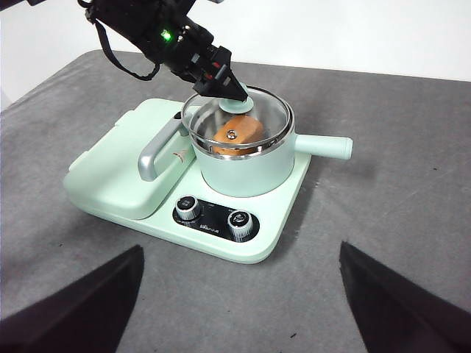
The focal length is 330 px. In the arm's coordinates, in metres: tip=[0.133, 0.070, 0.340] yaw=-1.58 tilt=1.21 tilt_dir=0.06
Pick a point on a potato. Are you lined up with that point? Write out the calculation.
Potato: pixel (240, 132)
Where the gripper would land if lowered straight down: below the image
Gap right in the image ≈ -0.033 m
Gap up in the image ≈ 0.322 m
Image right, in the arm's axes = (cos(yaw), sin(yaw)) = (cos(-1.58), sin(-1.58)) = (-0.009, -1.000)
Image up, in the arm's axes = (-sin(yaw), cos(yaw)) = (1.000, -0.009)
Move = gap right · image right + gap up · image up = -0.033 · (-0.009, -1.000) + 0.322 · (1.000, -0.009) = (0.322, 0.030) m
Target = tip + move = (0.133, 0.070) + (0.322, 0.030) = (0.455, 0.100) m
Length of the move = √(0.322² + 0.030²) = 0.323 m
Lined up (within 0.02 m)? 0.323 ≥ 0.02, so no
